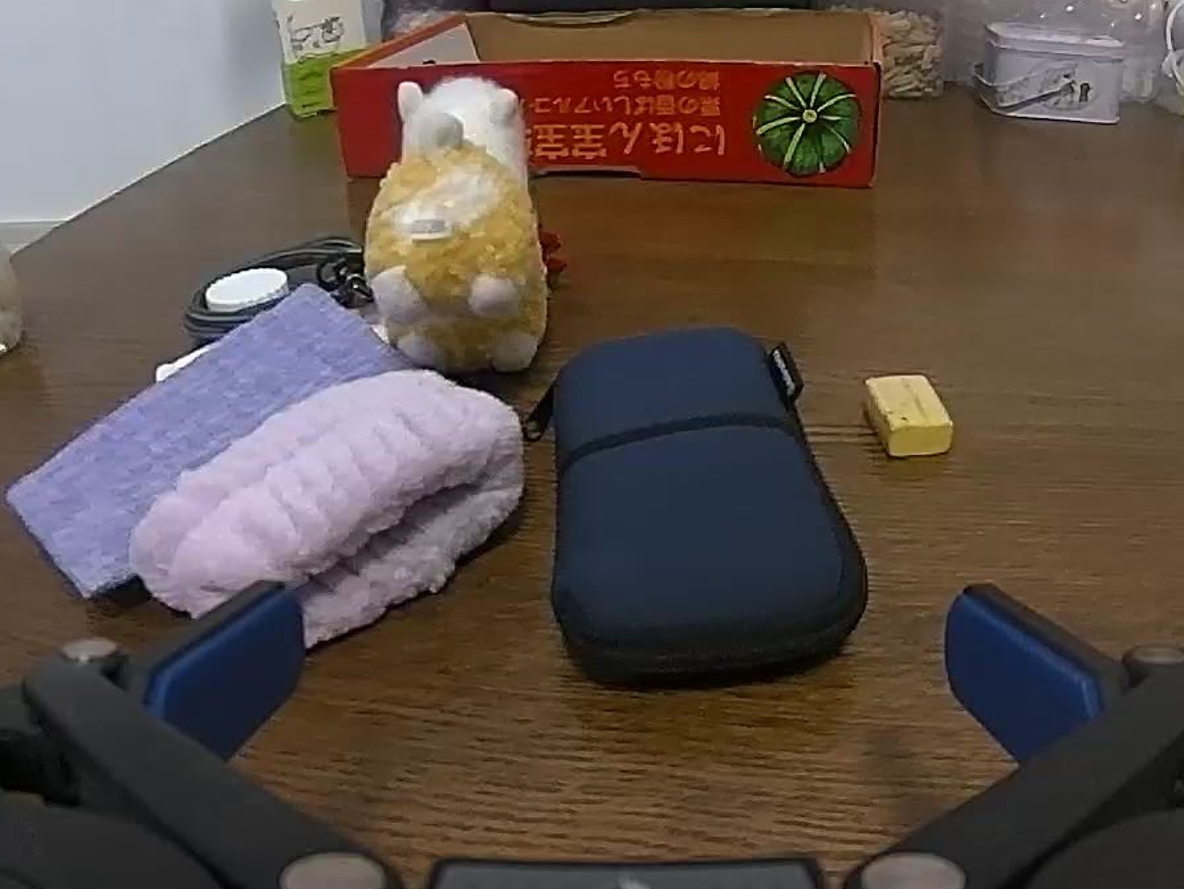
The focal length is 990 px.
[request] 4.9 cm of clearance, enough for the small yellow block located at (911, 417)?
[reply] Yep
[request] Checking: how far is the small yellow block located at (911, 417) from the red box located at (613, 118), in centimetres? A rough figure will do.
[reply] 31 cm
